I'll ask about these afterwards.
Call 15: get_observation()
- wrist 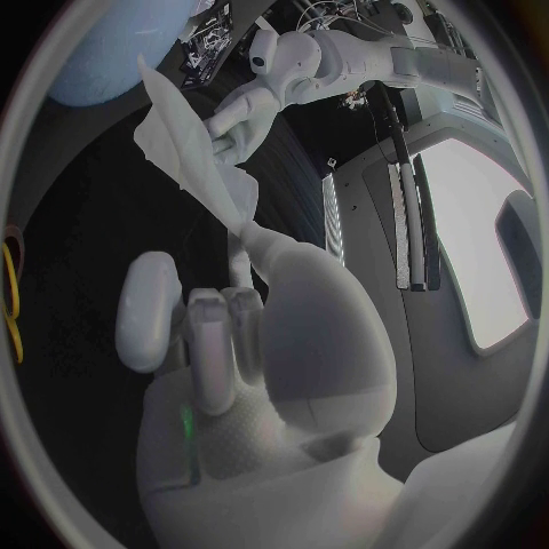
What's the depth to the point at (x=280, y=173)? 4.6 feet
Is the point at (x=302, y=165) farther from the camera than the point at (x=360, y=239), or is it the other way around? the point at (x=302, y=165)
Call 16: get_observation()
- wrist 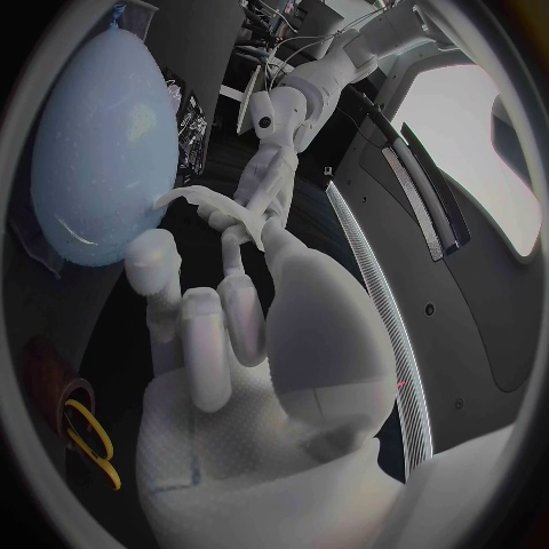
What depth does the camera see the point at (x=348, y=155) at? 7.9 feet
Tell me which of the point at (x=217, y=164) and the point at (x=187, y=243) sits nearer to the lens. the point at (x=187, y=243)
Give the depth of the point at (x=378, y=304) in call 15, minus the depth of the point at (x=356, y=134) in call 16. -2.9 feet
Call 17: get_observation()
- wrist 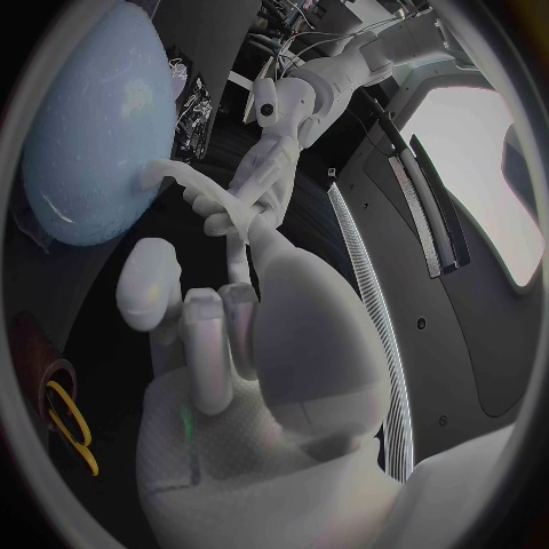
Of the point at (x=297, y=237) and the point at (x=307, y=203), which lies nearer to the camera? the point at (x=297, y=237)
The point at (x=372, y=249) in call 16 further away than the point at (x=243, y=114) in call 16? yes
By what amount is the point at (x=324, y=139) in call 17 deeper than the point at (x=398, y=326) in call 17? 3.7 feet
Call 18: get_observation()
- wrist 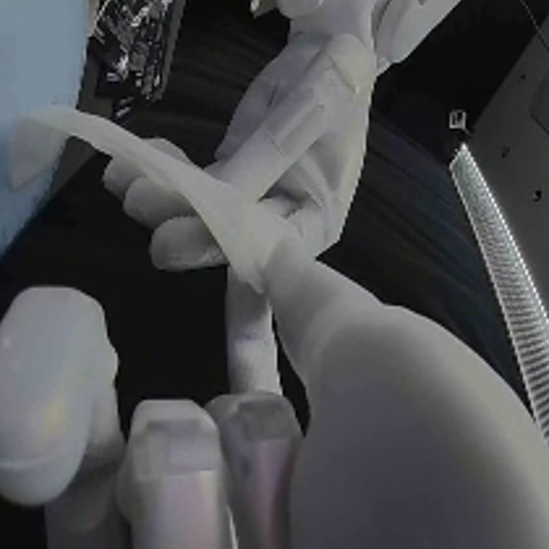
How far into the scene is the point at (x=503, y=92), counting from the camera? 8.2 feet
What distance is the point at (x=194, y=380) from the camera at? 2.3 feet
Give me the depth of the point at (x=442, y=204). 7.2 feet
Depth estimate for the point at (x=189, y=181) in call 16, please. 1.6 feet
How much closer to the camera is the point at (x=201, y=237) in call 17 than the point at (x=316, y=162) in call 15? 6.4 feet
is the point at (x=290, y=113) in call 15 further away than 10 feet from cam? no
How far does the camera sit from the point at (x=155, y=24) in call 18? 1.7 feet
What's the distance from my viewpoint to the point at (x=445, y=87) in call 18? 8.8 feet
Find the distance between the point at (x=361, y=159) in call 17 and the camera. 7.1 feet
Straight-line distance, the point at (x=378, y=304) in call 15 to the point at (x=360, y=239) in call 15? 2.5 feet
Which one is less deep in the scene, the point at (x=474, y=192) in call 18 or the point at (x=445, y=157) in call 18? the point at (x=474, y=192) in call 18
